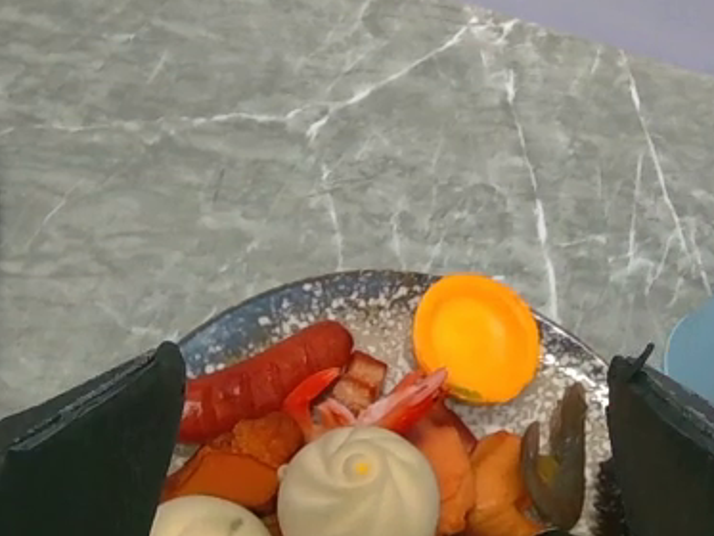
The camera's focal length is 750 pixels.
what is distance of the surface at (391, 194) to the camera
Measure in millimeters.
About 427 millimeters.
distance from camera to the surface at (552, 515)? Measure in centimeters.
About 31.9 centimeters.
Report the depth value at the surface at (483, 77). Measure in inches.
About 19.6 inches.
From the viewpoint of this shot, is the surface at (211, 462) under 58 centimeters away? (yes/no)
Yes.
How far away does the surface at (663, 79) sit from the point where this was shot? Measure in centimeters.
About 54.2 centimeters.
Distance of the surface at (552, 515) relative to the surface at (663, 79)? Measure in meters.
About 0.364 meters.
